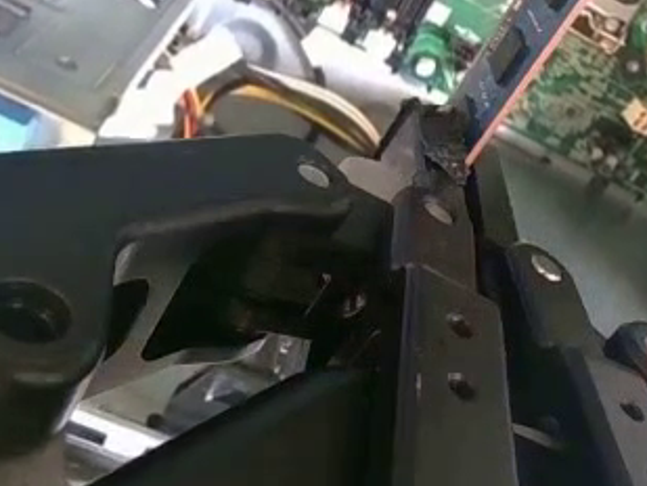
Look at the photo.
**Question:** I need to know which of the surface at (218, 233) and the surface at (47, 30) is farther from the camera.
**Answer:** surface at (47, 30)

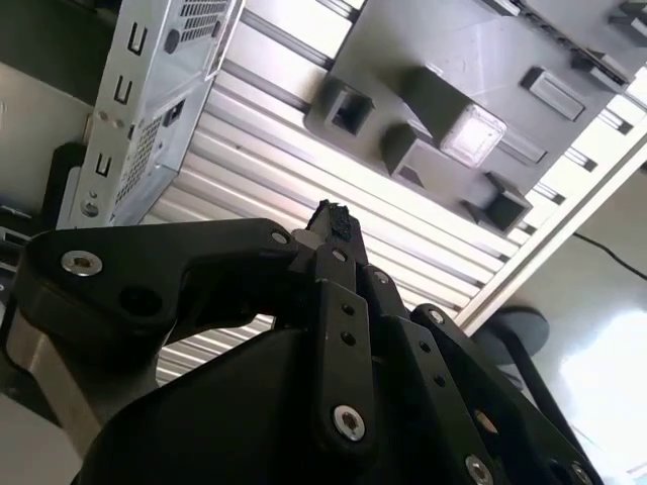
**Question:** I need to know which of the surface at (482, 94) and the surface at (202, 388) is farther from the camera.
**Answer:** surface at (482, 94)

